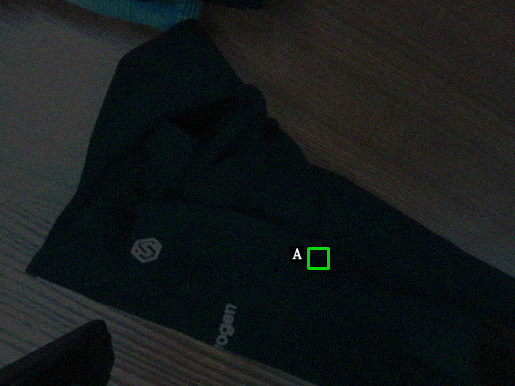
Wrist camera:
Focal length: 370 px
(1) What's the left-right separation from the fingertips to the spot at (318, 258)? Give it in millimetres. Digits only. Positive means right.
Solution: 20
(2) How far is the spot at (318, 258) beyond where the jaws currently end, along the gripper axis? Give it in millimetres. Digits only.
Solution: 200
